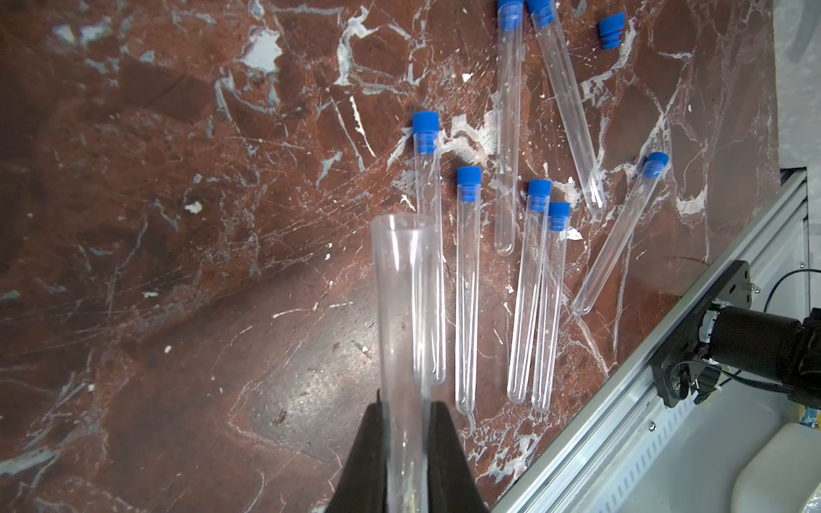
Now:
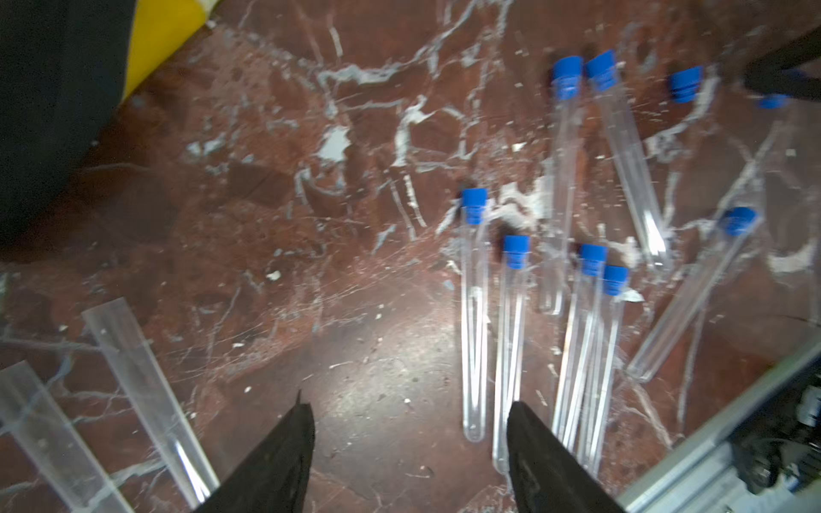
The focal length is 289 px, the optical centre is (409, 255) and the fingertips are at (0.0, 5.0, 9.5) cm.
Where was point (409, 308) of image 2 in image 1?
[361, 247]
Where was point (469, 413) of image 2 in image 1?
[429, 357]
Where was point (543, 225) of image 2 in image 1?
[493, 161]
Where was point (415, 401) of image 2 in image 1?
[373, 349]
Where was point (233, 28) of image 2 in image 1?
out of view
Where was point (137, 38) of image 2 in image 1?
out of view
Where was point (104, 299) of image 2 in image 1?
out of view
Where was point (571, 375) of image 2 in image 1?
[524, 313]
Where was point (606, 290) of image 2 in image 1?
[551, 227]
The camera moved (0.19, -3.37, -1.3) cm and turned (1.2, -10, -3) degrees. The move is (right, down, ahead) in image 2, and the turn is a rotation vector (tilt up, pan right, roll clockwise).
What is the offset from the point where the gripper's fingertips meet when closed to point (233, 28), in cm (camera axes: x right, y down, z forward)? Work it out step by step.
Match in image 1: out of view, so can't triangulate
Depth ≈ 14.7 cm
Right of the camera ≈ -9.0 cm
Down from the camera ≈ -10.9 cm
From the fingertips = (right, down, depth) - fingertips = (-9.0, -10.9, 14.7) - (0.0, 5.0, 9.5) = (-9.0, -15.9, 5.2) cm
Is that point where the fingertips would close? no
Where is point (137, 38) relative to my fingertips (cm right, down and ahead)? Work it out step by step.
Match in image 1: out of view, so can't triangulate
Depth ≈ 12.4 cm
Right of the camera ≈ -11.7 cm
Down from the camera ≈ -8.8 cm
From the fingertips = (right, down, depth) - fingertips = (-11.7, -8.8, 12.4) - (0.0, 5.0, 9.5) = (-11.7, -13.8, 2.9) cm
Is that point where the fingertips would close? no
